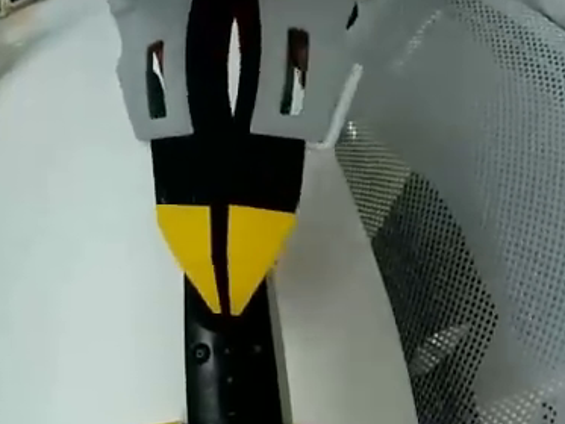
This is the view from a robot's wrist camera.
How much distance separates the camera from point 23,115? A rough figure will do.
246 mm.
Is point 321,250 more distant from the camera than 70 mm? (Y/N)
Y.
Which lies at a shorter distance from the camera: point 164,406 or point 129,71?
Point 129,71.
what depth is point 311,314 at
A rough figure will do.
148 mm.
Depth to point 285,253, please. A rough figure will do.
168 mm.
